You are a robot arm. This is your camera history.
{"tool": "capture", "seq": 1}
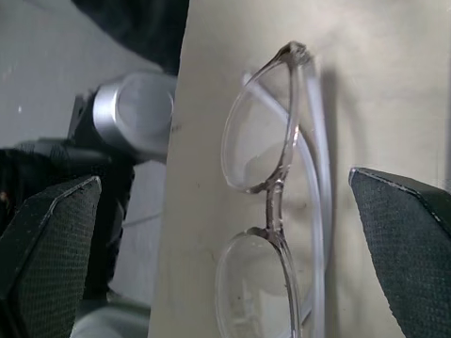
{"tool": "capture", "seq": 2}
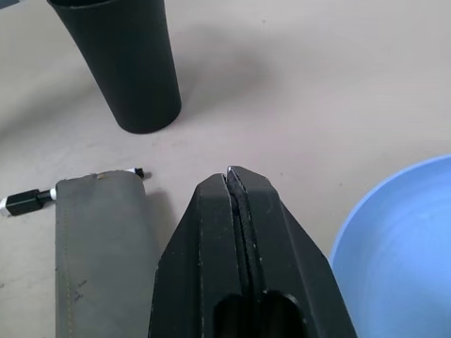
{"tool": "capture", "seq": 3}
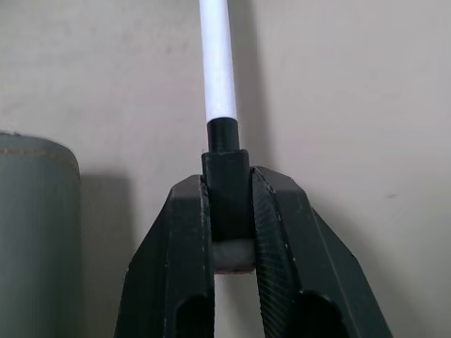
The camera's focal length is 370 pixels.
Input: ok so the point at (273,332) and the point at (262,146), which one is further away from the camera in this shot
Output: the point at (262,146)
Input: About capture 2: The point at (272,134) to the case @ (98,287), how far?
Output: around 170 mm
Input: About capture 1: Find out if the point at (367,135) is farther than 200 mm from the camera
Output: no
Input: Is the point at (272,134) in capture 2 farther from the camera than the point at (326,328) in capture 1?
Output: yes
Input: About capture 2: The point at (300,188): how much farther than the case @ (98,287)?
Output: around 70 mm
